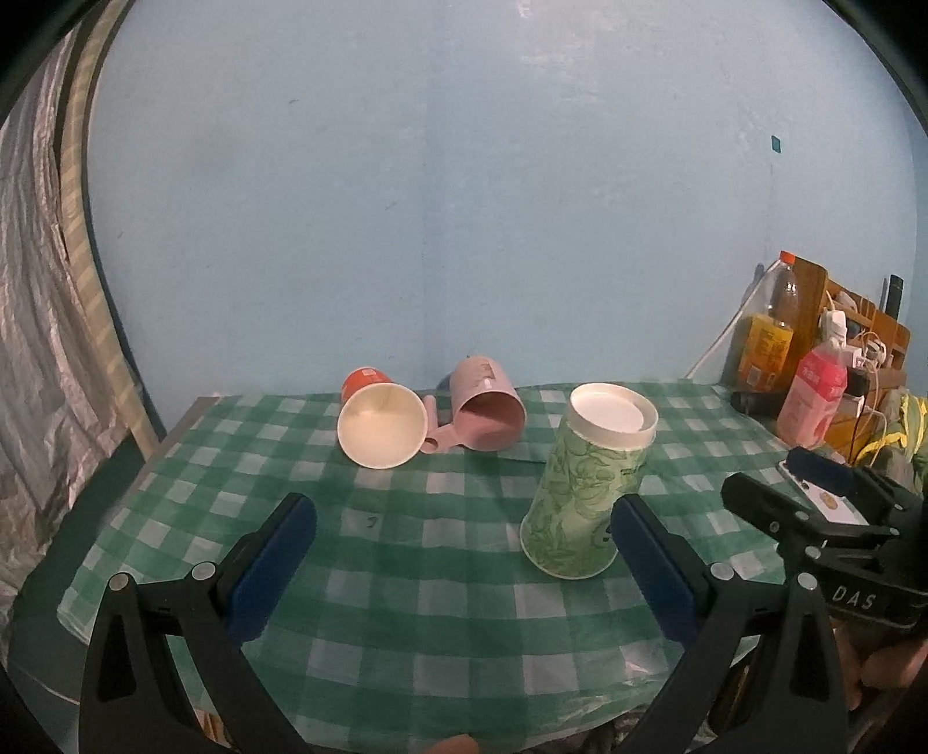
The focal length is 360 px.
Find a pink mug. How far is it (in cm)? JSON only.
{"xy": [488, 412], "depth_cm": 40.1}
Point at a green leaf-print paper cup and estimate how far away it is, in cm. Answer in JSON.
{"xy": [607, 428], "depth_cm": 18.9}
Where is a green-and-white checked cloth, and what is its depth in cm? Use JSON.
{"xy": [413, 629], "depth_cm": 20.0}
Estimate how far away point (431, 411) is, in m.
0.401
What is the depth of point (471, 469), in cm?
34.8
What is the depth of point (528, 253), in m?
0.409
